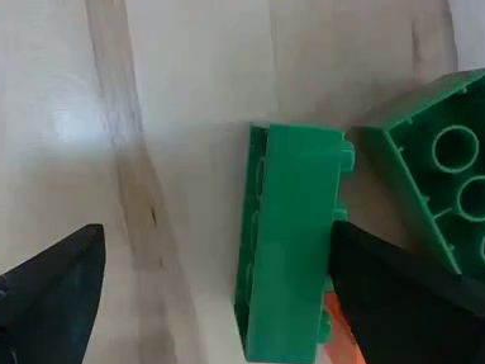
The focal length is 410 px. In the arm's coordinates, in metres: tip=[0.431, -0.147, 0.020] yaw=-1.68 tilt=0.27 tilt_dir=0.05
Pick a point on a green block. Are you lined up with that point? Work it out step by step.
Green block: at (443, 147)
Going straight down, the gripper lands at: (222, 222)
Offset right in the image ≈ 0.063 m
Offset up in the image ≈ 0.025 m
Image right, in the arm's axes = (cos(yaw), sin(yaw)) = (cos(-1.68), sin(-1.68)) = (-0.109, -0.994)
Image up, in the arm's axes = (-sin(yaw), cos(yaw)) = (0.994, -0.109)
Move = offset right × image right + offset up × image up = 0.063 × (-0.109, -0.994) + 0.025 × (0.994, -0.109) = (0.018, -0.065) m
Target = tip + move = (0.431, -0.147) + (0.018, -0.065) = (0.449, -0.212) m
Length of the move = √(0.018² + (-0.065)²) = 0.067 m
Lined up (within 0.02 m)? 0.067 ≥ 0.02, so no
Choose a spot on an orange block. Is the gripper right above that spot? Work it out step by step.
Orange block: at (342, 348)
Going straight down, the gripper lands at: (222, 222)
Offset right in the image ≈ 0.035 m
Offset up in the image ≈ -0.034 m
Image right, in the arm's axes = (cos(yaw), sin(yaw)) = (cos(-1.68), sin(-1.68)) = (-0.109, -0.994)
Image up, in the arm's axes = (-sin(yaw), cos(yaw)) = (0.994, -0.109)
Move = offset right × image right + offset up × image up = 0.035 × (-0.109, -0.994) + (-0.034) × (0.994, -0.109) = (-0.038, -0.031) m
Target = tip + move = (0.431, -0.147) + (-0.038, -0.031) = (0.393, -0.178) m
Length of the move = √((-0.038)² + (-0.031)²) = 0.049 m
Lined up (within 0.02 m)? 0.049 ≥ 0.02, so no
